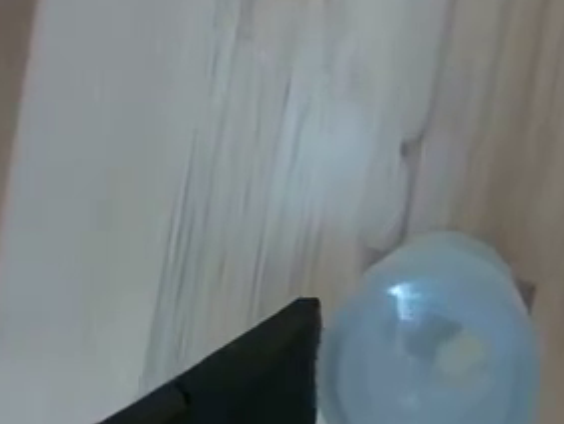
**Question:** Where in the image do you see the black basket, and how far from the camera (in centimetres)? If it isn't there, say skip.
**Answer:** skip

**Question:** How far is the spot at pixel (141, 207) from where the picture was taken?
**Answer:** 16.6 cm

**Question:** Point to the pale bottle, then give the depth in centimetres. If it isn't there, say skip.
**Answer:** (426, 356), 8.6 cm

